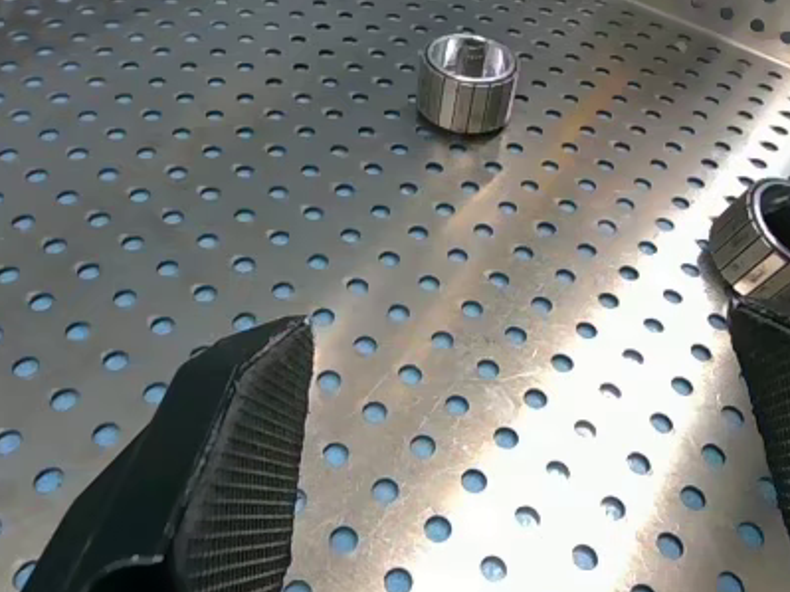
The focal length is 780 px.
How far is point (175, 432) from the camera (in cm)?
7.3
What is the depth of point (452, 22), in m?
0.342
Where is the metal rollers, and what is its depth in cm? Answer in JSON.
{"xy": [470, 82], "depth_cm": 26.3}
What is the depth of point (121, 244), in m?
0.229
